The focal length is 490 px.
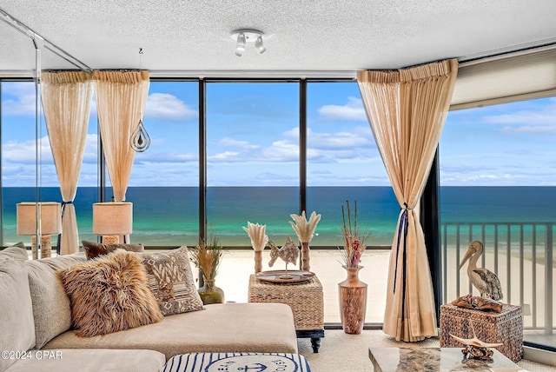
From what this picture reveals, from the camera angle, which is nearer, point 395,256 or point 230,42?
point 230,42

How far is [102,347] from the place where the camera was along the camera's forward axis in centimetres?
278

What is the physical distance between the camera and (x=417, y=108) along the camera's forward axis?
15.4 ft

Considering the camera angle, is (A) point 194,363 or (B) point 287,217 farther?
(B) point 287,217

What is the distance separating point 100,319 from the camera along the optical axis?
2930 mm

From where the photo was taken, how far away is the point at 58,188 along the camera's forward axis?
408 centimetres

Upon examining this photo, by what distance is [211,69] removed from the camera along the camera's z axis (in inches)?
193

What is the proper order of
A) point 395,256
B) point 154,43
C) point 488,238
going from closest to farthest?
1. point 154,43
2. point 395,256
3. point 488,238

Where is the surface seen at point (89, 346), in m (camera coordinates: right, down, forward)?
(-1.07, 0.91, 2.77)

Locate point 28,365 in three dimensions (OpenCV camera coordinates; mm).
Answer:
(-1204, 865, 2348)

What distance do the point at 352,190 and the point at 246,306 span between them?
792 cm

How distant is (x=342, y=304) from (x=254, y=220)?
6349mm

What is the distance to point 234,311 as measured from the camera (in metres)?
3.48

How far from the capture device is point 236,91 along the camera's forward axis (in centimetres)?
1202

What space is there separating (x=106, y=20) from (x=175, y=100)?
792 cm

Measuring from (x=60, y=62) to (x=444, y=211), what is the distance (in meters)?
6.38

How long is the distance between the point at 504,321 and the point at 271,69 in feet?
10.0

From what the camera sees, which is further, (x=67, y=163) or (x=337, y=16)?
(x=67, y=163)

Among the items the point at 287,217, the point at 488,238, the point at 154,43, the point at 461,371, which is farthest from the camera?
the point at 287,217

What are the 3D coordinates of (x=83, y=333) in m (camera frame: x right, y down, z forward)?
(-1.14, 0.87, 2.87)

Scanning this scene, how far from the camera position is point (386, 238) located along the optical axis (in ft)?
35.7

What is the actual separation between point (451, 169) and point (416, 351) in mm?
5098

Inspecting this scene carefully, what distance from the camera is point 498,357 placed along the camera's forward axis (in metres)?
2.75
